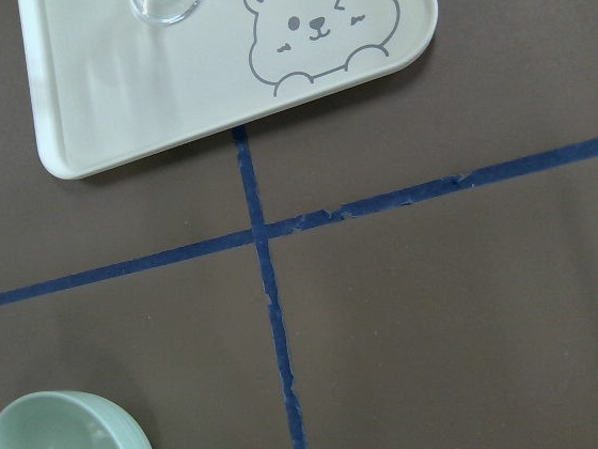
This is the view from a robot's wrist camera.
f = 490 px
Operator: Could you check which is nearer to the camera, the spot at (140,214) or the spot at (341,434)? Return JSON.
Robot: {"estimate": "spot at (341,434)"}
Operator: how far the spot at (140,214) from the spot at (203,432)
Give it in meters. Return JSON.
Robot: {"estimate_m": 0.163}
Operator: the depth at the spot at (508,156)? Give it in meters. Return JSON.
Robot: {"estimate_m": 0.288}
